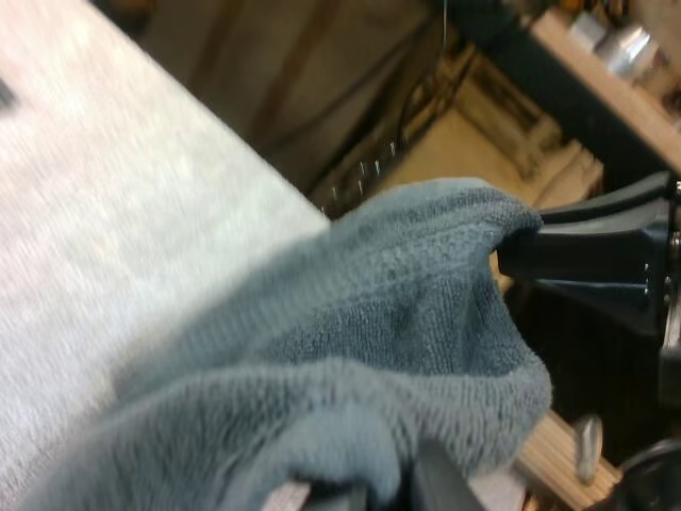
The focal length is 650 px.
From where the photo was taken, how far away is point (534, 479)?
43.9 centimetres

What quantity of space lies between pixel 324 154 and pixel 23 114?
657 millimetres

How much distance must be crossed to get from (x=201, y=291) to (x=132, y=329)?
54 millimetres

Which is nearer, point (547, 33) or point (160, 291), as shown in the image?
point (160, 291)

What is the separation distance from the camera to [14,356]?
0.324 metres

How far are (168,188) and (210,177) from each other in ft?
0.124

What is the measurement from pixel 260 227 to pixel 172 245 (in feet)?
0.238

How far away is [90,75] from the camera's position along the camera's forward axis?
47.2 centimetres

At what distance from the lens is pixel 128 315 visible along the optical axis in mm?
371

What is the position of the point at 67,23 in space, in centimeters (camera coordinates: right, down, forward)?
(-21.6, -18.3, 49.2)

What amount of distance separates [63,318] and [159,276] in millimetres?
65

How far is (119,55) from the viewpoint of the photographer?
19.79 inches

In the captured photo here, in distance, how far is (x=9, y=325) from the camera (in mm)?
331

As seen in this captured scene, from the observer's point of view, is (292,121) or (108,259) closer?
(108,259)

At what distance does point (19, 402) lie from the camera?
1.024 feet

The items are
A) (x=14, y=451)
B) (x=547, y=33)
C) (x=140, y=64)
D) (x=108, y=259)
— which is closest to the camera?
(x=14, y=451)

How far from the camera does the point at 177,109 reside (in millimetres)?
500

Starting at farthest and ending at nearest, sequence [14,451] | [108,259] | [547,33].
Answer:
1. [547,33]
2. [108,259]
3. [14,451]

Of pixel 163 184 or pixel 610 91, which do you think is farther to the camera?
pixel 610 91

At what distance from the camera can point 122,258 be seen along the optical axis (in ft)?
1.287

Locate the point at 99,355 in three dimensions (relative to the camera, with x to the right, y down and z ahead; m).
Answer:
(-0.136, 0.047, 0.348)

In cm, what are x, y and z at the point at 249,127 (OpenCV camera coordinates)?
(-16.8, -22.4, 104.1)

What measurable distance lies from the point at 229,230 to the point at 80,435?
0.178 meters
